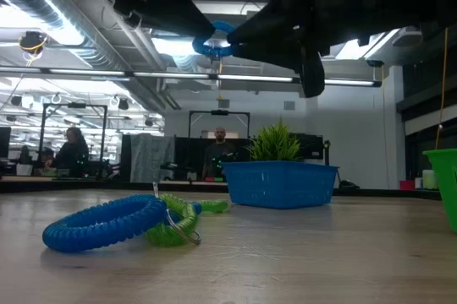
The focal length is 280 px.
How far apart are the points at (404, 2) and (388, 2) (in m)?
0.015
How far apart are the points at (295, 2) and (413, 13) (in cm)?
11.7
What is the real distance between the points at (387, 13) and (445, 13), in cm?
5.2
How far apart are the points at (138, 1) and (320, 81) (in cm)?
21.8
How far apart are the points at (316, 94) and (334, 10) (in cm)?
11.0
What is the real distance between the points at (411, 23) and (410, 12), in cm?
1.8
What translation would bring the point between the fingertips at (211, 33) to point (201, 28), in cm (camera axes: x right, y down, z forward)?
-0.8, 0.1, -1.5
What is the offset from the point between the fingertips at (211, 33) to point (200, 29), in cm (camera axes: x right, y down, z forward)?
-1.0, 0.2, -1.6
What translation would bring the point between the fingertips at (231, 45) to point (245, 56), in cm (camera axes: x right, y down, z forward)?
1.6, 1.1, 0.3
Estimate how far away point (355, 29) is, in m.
0.277
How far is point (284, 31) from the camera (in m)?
0.274
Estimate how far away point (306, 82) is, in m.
0.338
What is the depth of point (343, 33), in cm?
28.0
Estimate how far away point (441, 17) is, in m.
0.261
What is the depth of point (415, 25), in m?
0.333
